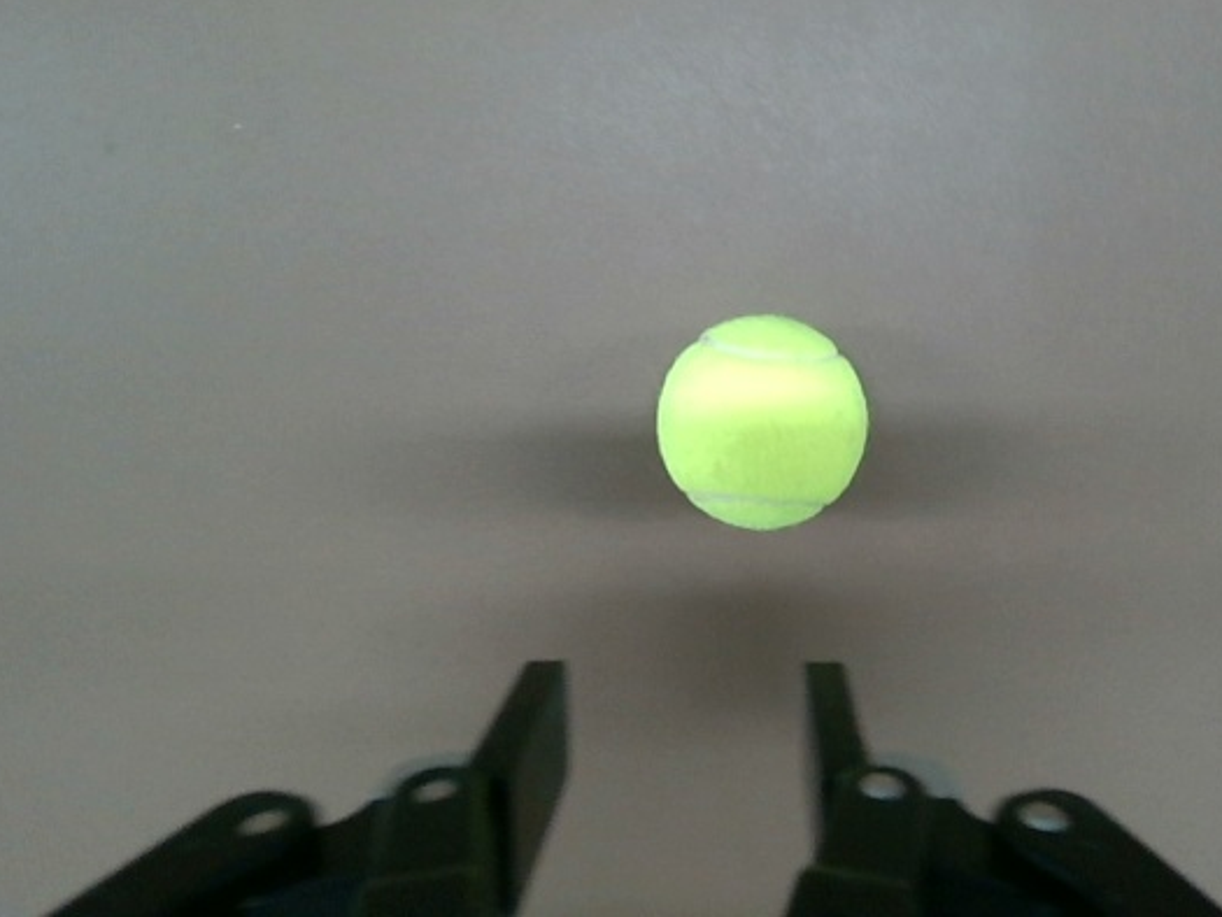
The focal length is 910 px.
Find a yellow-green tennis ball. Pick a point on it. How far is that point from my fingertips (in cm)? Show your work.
Where the fingertips would meet: pixel (681, 709), depth ≈ 16.4 cm
Yellow-green tennis ball: pixel (759, 420), depth ≈ 26.2 cm
Forward = object depth - fingertip depth = 26.2 - 16.4 = 9.8 cm
Right of the fingertips ≈ 1.7 cm
Down from the fingertips ≈ -4.7 cm
Total distance = √(forward² + right² + down²) = √(9.8² + 1.7² + (-4.7)²) = 11.0 cm
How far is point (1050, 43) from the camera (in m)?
0.294
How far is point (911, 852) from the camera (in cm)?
10.2
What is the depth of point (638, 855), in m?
0.333
